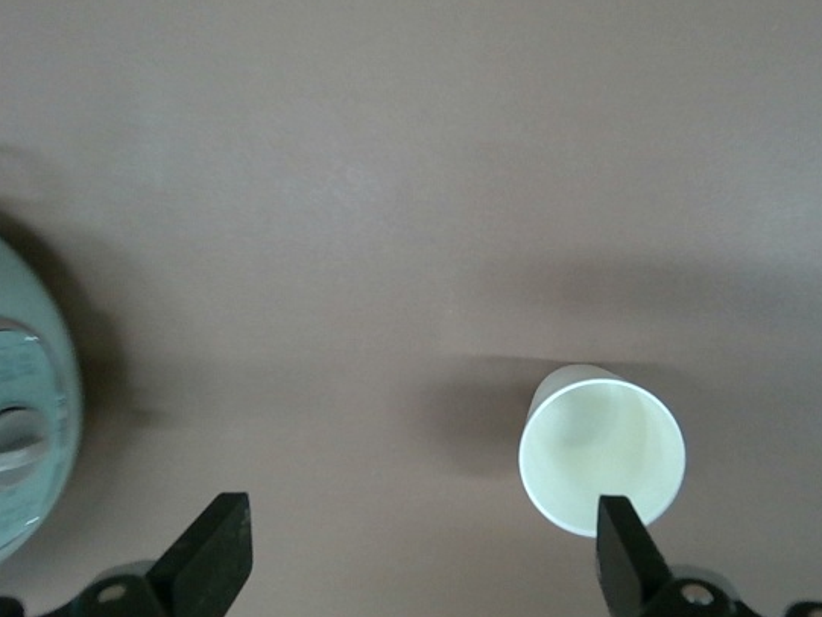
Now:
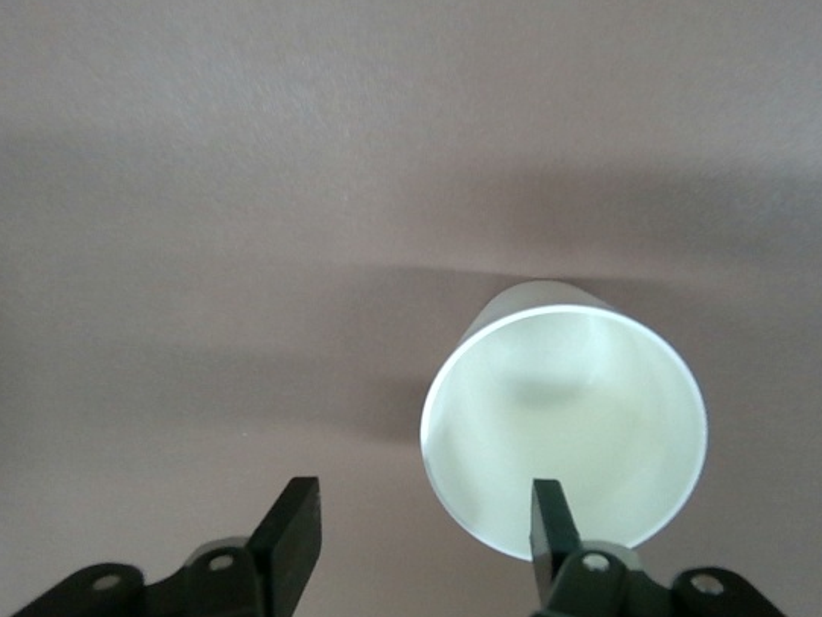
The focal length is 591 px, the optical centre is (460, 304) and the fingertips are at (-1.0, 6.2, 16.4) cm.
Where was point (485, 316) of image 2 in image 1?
[544, 391]
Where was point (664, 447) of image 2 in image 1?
[655, 478]
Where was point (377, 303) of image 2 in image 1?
[468, 384]
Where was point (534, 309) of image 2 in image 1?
[578, 382]
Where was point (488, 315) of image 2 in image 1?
[546, 389]
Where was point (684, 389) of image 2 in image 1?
[673, 438]
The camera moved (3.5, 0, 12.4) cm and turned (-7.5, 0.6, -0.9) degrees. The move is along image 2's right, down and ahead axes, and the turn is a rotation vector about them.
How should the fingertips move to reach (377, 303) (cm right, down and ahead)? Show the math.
Match in image 1: (468, 384)
Lens distortion: small
Corrected for the turn = (468, 384) rotated by (7.5, -0.6, 0.9) degrees = (461, 306)
Disparity in x = 461 − 377 = 84 px
Pixels from centre = 461 − 460 = 1 px
Depth = (focal length × move right − pixels from centre × move ahead) ÷ disparity = (591 × 3.5 − 1 × 12.4) ÷ 84 = (2068.5 − 12.4) ÷ 84 = 2056.1 ÷ 84 = 24.5 cm
Right of the camera = (x − centre x) × depth ÷ focal length = (377 − 460) × 24.5 ÷ 591 = -3.4 cm
Down from the camera = (y − centre y) × depth ÷ focal length = (303 − 304) × 24.5 ÷ 591 = 0.0 cm
From the fingertips = (right, down, depth) − fingertips = (-3.4, 0.0, 24.5) − (-1.0, 6.2, 16.4) = (-2.4, -6.2, 8.1) cm
Is that point where the fingertips would close? no
